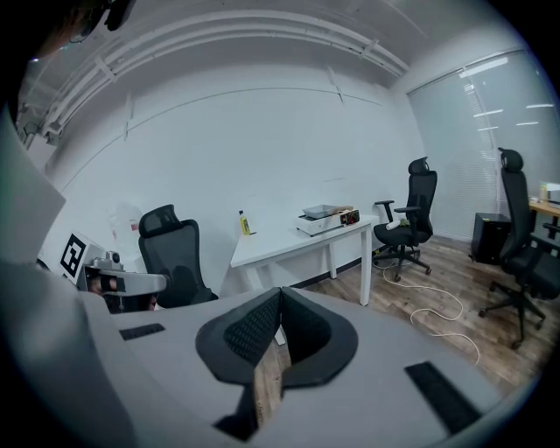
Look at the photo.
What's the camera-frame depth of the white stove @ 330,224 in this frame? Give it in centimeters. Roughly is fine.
68 centimeters.
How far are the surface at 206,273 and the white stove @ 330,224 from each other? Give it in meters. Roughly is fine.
1.18 meters.
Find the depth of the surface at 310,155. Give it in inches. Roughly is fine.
48 inches.
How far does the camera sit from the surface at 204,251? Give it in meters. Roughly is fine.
1.10 meters.
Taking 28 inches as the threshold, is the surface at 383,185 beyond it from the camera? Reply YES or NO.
YES.
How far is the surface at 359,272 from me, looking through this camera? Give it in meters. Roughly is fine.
1.37 meters.
